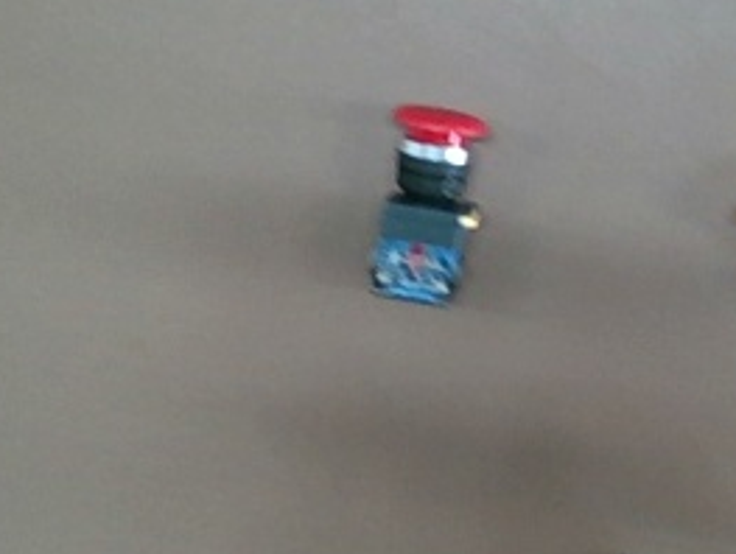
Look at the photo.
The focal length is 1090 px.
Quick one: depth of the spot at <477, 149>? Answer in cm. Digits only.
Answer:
45.7
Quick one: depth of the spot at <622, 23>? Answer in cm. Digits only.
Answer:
43.8
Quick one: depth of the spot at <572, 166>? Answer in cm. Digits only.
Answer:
45.3
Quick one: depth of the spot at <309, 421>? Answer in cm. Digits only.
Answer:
49.2
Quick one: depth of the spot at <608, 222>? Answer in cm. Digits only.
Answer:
45.5
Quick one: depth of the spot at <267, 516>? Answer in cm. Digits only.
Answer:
50.4
